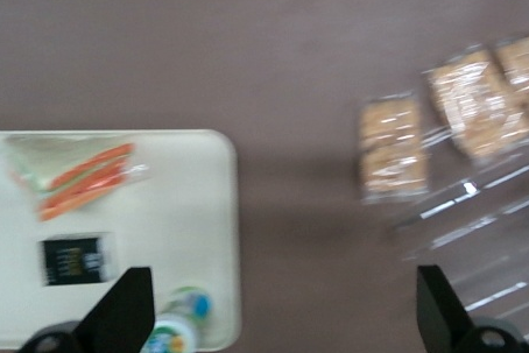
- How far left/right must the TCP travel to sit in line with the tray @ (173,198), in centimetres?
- 16cm left
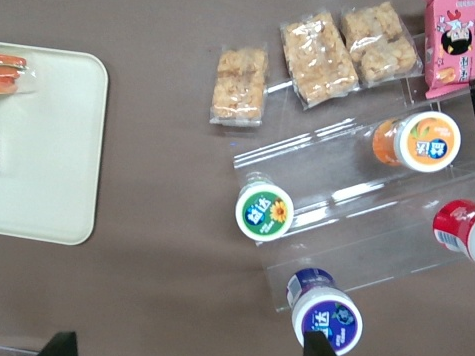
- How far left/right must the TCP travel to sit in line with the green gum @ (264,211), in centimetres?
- 5cm right
